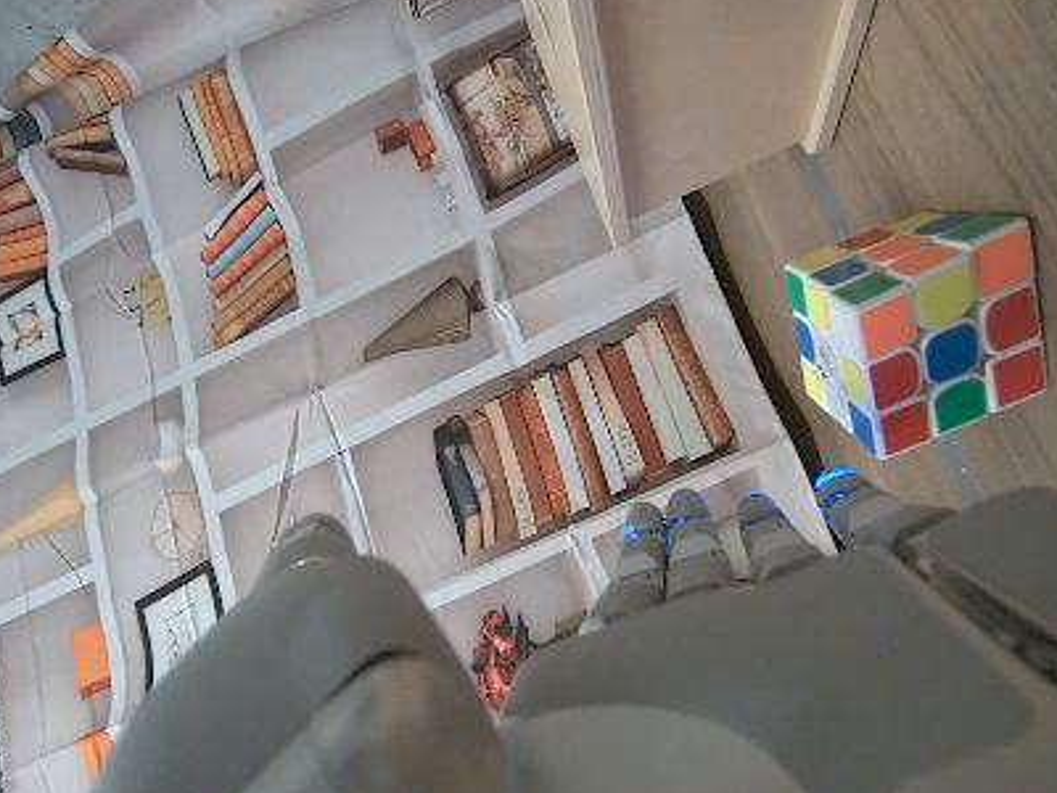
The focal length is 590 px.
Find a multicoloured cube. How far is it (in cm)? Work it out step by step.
Position in the image: (918, 294)
Endpoints: (890, 226), (957, 427)
Size in pixels = sqrt((957 - 890)^2 + (427 - 226)^2) = 212 px
Physical size ≈ 7.0 cm
Depth = focal length * physical size / size in pixels = 590 * 7.0 / 212 = 19.5 cm
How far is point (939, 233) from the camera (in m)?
0.20
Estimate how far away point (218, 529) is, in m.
0.59
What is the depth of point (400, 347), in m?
0.58
